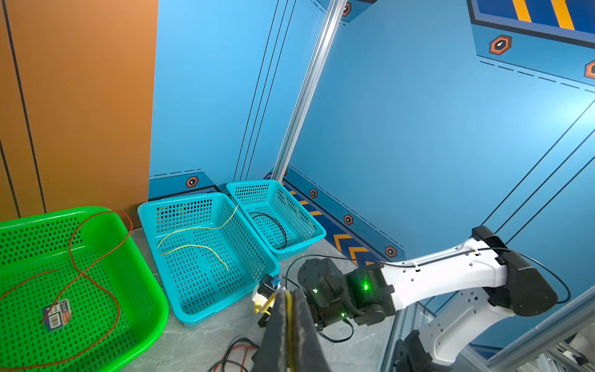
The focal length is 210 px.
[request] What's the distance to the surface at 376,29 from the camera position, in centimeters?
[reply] 72.2 centimeters, roughly.
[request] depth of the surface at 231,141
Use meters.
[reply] I'd say 0.763 meters.
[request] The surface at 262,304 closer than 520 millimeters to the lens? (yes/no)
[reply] Yes
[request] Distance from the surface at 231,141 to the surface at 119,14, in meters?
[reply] ~0.416 meters
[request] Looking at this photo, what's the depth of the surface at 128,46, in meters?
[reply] Around 0.424 meters.
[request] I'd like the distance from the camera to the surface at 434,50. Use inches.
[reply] About 25.1 inches.
